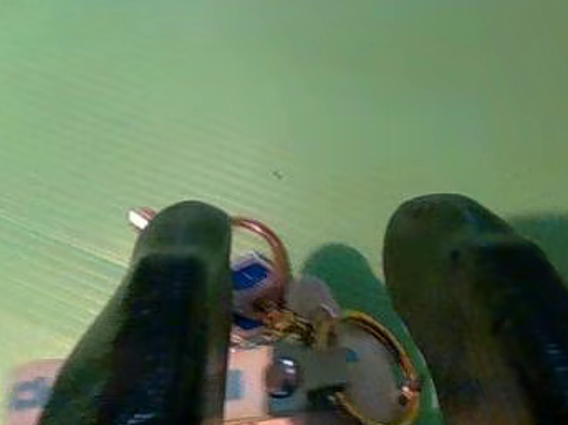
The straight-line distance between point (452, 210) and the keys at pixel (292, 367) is 38 millimetres.
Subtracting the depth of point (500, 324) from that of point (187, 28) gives 104 millimetres.
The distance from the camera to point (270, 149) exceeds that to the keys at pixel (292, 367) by 55 millimetres.
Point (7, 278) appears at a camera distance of 159 millimetres.
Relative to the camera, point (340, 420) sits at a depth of 115 millimetres.
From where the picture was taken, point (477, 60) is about 169 millimetres away.
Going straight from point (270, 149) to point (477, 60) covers 57 millimetres.
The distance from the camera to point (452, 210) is 91 millimetres.
